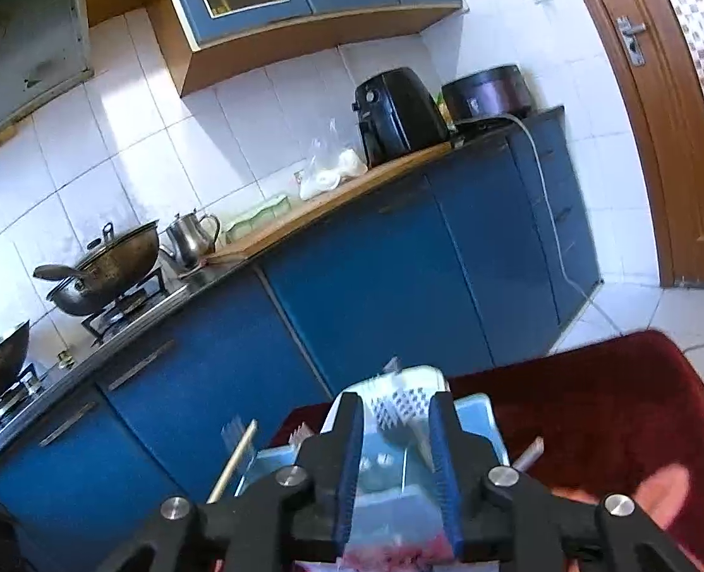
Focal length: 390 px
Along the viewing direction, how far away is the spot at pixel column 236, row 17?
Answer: Approx. 83.0 cm.
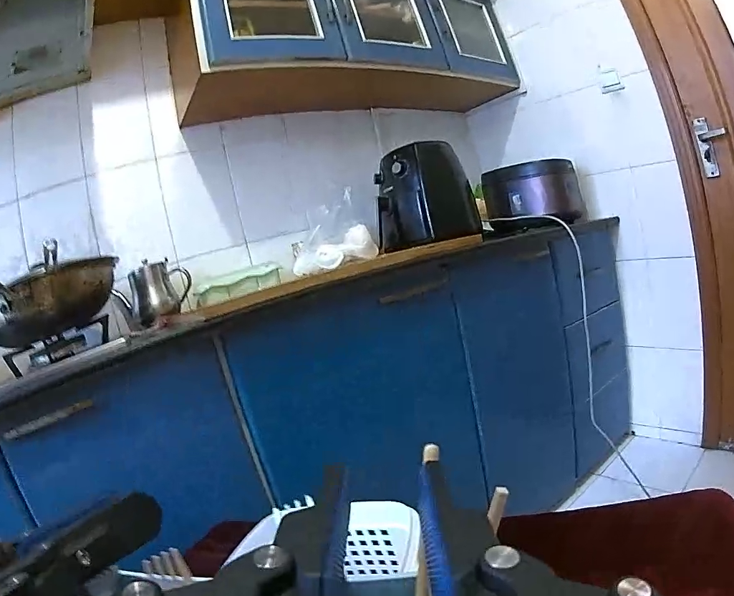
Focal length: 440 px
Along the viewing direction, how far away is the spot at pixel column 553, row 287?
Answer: Approx. 107.6 cm.
